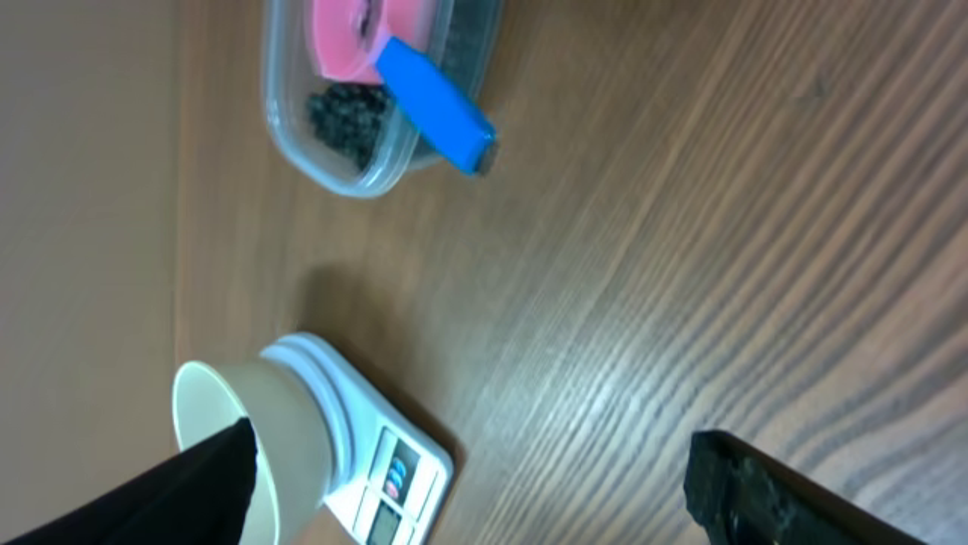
<question>To withdraw sideways from the scale at x=380, y=470, should the gripper move to the left or to the right?</question>
<answer>Right</answer>
<question>Is the bowl at x=280, y=441 horizontally offset to the right of the gripper? Answer yes or no.</question>
<answer>No</answer>
<question>Which way — right or left — should the gripper move to back off from the tub at x=289, y=106?</question>
<answer>Right</answer>
<question>In the image, is the tub at x=289, y=106 up or down from the scale at x=380, y=470?</question>
<answer>Up</answer>
<question>Is the tub at x=289, y=106 located up or down from the bowl at x=280, y=441, as seen in the picture?</question>
<answer>Up</answer>
